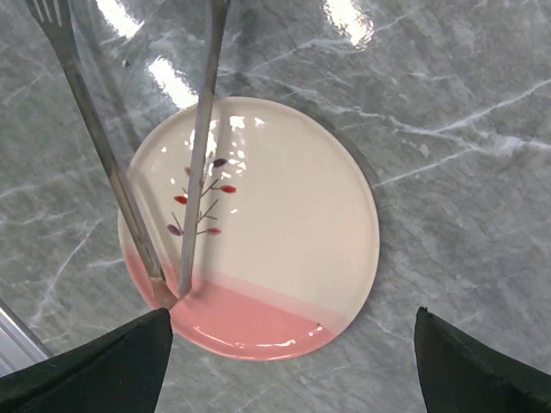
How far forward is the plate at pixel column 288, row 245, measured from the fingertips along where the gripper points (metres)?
0.149 metres forward.

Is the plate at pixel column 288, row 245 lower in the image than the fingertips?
No.

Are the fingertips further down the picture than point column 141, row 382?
No.

